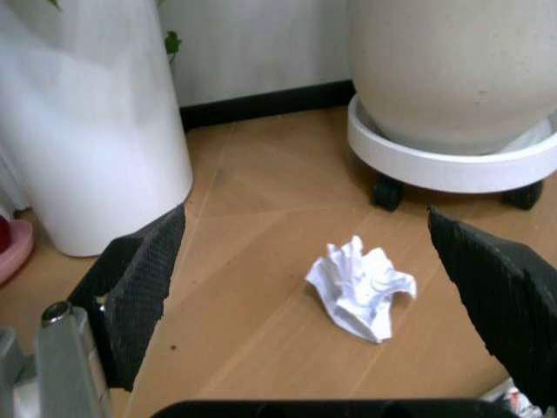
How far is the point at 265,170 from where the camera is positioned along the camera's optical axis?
2.372ft

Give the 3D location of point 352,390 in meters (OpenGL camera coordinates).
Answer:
(0.096, -0.168, -0.348)

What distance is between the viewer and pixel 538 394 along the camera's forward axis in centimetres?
7.5

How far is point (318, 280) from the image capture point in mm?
416

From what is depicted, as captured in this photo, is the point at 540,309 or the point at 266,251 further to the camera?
the point at 266,251

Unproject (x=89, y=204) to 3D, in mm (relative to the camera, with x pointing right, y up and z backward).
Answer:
(-355, 9, -532)

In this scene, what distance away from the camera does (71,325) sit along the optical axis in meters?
0.066

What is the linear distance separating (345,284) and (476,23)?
0.999 feet

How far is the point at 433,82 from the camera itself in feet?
1.352

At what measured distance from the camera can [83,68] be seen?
45.2 cm

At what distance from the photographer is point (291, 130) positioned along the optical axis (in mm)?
858

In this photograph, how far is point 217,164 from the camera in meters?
0.783

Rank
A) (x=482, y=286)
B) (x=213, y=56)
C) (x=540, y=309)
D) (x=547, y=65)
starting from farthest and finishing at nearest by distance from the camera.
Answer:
(x=213, y=56) → (x=547, y=65) → (x=482, y=286) → (x=540, y=309)

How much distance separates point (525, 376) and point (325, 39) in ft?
2.965

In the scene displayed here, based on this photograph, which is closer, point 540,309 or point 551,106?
point 540,309

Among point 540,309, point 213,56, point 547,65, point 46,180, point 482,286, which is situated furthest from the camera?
point 213,56

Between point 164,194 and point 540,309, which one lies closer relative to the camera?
point 540,309

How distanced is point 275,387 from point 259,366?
0.110 ft

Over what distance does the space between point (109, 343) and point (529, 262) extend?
11.6 centimetres

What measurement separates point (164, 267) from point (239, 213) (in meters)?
0.519

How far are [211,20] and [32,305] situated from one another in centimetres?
70.4

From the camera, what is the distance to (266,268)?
0.501 metres

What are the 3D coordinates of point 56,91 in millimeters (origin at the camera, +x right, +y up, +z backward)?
(-350, 143, -446)
